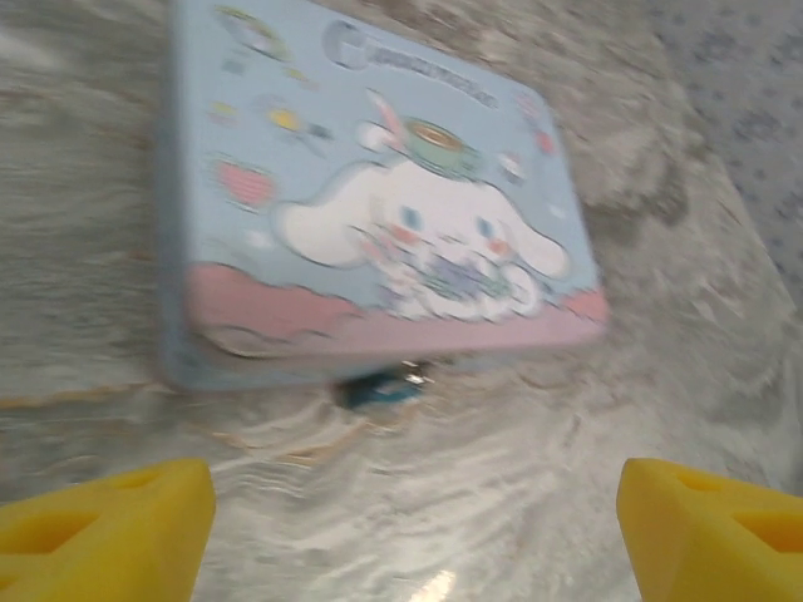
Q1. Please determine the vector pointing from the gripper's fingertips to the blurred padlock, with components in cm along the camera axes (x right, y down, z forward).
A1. (-1.1, 0.1, 10.5)

